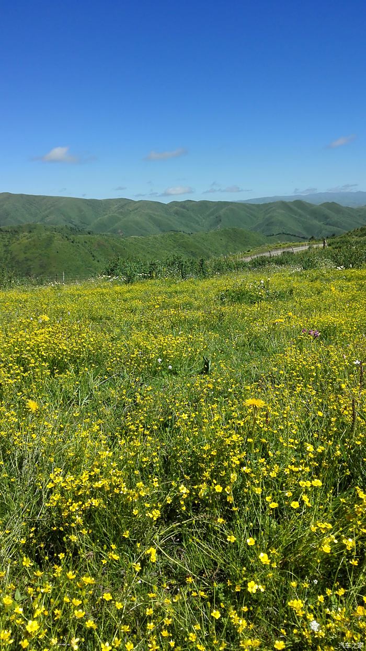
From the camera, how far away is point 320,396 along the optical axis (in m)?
4.43

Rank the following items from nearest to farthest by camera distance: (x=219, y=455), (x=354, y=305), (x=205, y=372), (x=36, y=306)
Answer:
(x=219, y=455) → (x=205, y=372) → (x=354, y=305) → (x=36, y=306)

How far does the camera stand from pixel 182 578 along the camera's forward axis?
2.58 metres

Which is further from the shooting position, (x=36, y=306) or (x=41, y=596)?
(x=36, y=306)

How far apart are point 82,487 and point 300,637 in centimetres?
182

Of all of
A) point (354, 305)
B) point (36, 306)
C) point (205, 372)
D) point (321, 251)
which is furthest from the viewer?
point (321, 251)

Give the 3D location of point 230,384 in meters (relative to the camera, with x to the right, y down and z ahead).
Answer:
(0.65, 0.80, 4.94)

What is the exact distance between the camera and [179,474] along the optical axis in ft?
10.8

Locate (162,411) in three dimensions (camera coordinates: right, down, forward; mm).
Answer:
(-242, 1034, 4379)

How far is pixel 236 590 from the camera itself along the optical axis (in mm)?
2248

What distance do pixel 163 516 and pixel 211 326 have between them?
5803 millimetres

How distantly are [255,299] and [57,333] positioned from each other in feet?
20.5

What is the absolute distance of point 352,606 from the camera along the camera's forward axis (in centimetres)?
221

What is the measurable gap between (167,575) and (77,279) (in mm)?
22612

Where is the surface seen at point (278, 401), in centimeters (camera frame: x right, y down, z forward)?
(112, 90, 429)

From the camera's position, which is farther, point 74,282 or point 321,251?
point 321,251

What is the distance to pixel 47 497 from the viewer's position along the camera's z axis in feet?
10.1

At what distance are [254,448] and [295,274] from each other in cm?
1482

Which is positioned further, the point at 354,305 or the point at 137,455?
the point at 354,305

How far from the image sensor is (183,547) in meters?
2.87

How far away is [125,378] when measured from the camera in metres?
5.62

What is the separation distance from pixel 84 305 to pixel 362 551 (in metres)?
10.1

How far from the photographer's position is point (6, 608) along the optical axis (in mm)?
2107
